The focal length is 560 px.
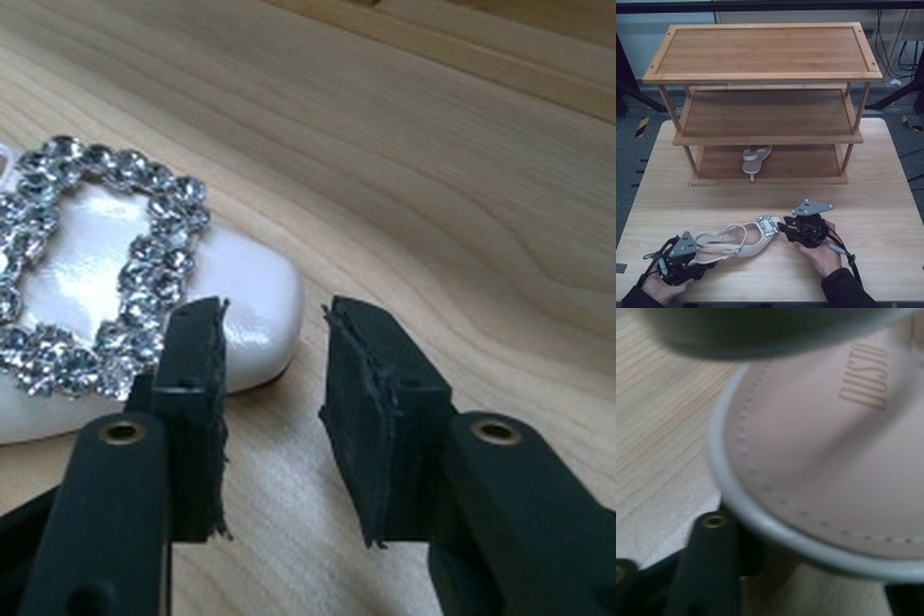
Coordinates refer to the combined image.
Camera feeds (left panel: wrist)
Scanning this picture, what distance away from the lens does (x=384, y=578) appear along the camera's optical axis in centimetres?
10.9

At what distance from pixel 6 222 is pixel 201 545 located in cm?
7.6

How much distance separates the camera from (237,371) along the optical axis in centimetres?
10.1

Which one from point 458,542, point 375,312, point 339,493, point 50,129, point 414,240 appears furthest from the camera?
point 50,129

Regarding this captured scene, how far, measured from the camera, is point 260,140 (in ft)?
0.60

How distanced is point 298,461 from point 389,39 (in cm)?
16.0

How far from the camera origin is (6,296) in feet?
0.34

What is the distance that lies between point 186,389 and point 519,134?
0.15 m

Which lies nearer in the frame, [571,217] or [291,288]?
[291,288]

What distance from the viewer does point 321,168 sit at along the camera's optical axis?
17.4cm

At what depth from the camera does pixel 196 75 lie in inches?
8.07

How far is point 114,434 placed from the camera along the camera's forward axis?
0.07 meters

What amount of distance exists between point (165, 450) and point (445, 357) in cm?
8.7

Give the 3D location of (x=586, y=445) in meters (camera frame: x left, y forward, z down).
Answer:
(-0.057, 0.124, 0.028)

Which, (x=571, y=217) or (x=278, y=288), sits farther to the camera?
(x=571, y=217)

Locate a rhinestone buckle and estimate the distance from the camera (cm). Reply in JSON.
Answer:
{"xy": [75, 262], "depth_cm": 11.0}

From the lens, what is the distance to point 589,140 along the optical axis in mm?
176

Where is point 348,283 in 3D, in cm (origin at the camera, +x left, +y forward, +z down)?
(-1.0, 14.9, -0.6)

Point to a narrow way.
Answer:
(276,373)
